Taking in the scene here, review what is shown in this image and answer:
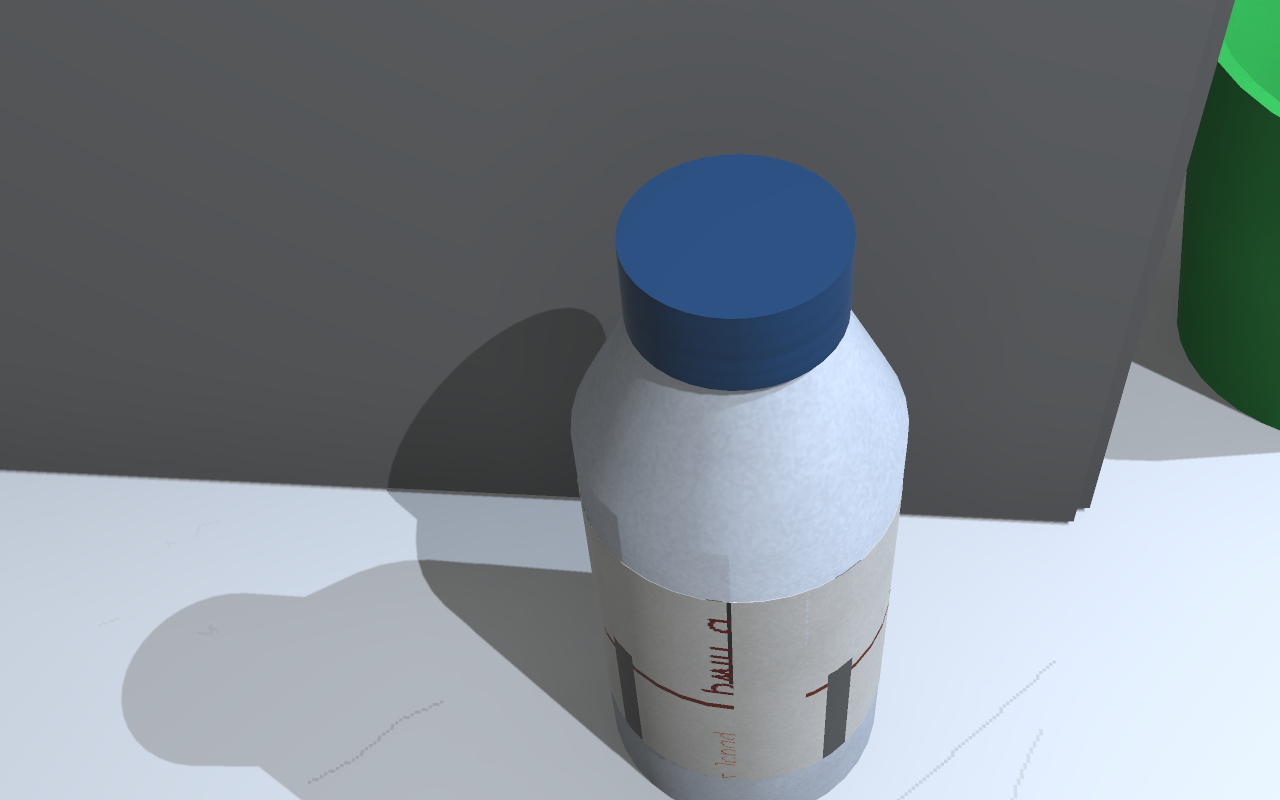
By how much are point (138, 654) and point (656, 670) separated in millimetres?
117

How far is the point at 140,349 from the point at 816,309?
156 millimetres

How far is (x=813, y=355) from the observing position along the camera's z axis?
182mm

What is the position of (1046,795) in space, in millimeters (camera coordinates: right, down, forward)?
(71, 69, 254)

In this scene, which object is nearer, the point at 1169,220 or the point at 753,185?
the point at 753,185

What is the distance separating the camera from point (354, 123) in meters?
0.231

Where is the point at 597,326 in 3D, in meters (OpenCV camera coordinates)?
(-0.008, -0.013, 0.261)

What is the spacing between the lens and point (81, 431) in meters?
0.302

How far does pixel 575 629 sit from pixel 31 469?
127 millimetres

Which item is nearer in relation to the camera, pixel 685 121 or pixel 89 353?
pixel 685 121

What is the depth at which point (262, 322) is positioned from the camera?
270 millimetres

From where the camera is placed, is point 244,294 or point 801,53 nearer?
point 801,53

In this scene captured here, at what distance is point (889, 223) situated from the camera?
0.235m

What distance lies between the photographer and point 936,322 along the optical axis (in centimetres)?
25.1

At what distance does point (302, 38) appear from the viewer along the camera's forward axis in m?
0.219

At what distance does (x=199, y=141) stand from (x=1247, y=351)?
7.99 inches

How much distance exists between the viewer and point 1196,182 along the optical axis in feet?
0.927
